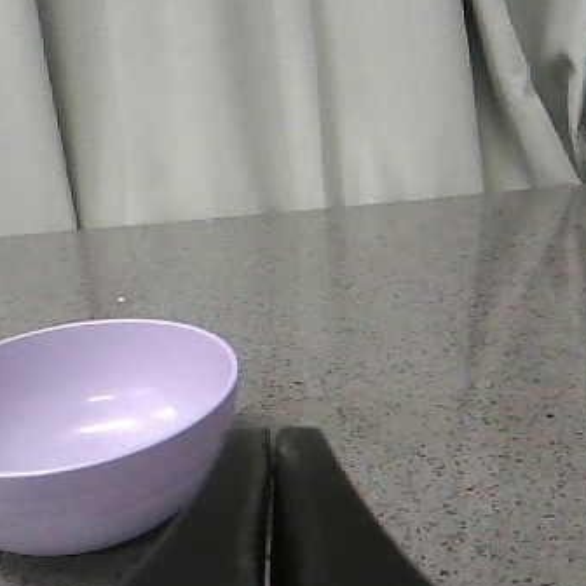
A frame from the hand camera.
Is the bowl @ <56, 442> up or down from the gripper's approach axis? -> You'd move down.
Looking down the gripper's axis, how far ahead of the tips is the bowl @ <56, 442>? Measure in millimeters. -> About 235 millimeters along the axis.
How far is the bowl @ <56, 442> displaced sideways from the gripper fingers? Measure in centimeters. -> 9.3 centimeters to the left, more or less.
